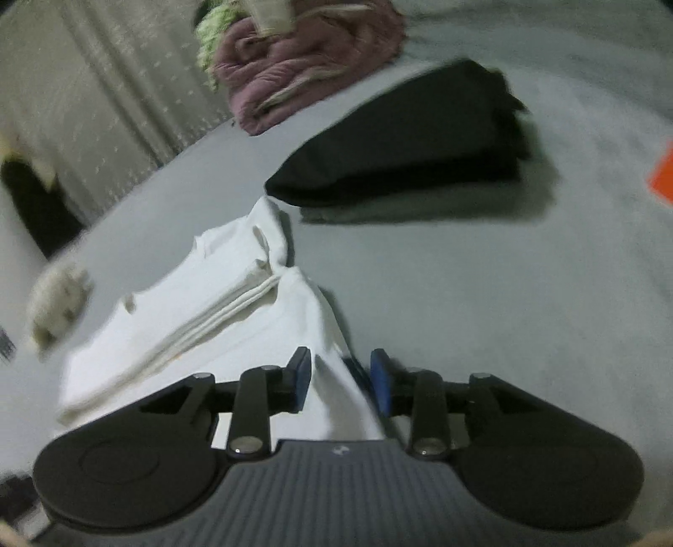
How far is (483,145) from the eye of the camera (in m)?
0.154

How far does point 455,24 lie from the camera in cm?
44.8

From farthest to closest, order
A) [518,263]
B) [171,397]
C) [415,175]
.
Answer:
1. [415,175]
2. [518,263]
3. [171,397]

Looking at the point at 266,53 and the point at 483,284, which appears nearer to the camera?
the point at 483,284

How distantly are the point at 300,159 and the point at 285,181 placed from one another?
0.031 metres

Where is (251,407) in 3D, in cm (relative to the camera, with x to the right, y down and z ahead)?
(-2.3, 3.3, 7.4)

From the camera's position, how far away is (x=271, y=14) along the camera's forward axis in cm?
48.6

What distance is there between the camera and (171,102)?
1.679 meters

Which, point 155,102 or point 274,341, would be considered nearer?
point 274,341

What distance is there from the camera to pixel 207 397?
0.262 ft

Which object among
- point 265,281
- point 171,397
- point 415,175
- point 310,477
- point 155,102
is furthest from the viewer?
point 155,102

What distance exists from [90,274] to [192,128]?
1688 mm

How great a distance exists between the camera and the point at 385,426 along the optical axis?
0.430 feet

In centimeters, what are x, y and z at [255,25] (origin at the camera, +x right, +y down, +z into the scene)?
(-20.4, -61.3, 54.8)

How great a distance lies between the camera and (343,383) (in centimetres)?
14.7

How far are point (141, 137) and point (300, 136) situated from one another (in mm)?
1964

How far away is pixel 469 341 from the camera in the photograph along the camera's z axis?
0.147 meters

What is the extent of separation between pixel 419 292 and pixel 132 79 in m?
2.380

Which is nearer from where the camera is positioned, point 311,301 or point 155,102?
point 311,301

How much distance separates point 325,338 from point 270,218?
0.153 meters

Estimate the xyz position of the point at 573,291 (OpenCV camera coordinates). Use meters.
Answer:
(0.126, 0.006, 0.134)

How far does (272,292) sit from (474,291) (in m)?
0.144

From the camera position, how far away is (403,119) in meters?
0.214
